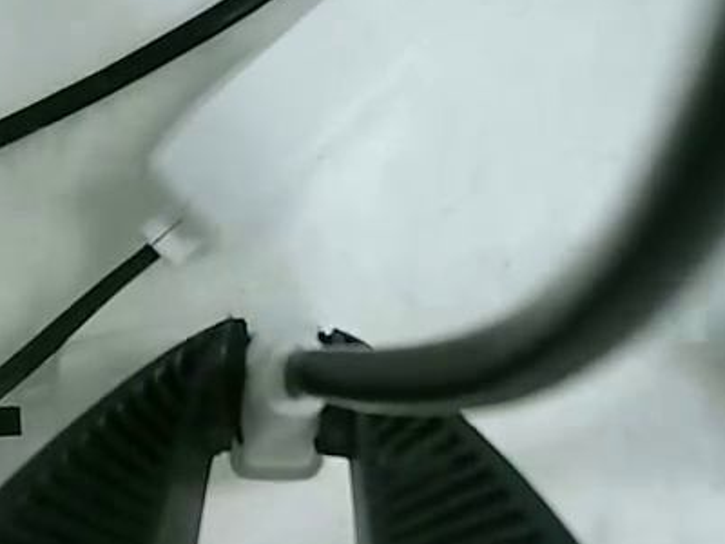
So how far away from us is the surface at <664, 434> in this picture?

Approx. 163mm.

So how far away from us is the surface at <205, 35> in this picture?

Approx. 156mm.

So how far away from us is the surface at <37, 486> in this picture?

Approx. 93mm.

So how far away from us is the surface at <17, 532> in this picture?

Approx. 87mm.

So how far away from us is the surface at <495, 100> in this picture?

Approx. 163mm.

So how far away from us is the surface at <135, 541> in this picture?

Approx. 88mm.

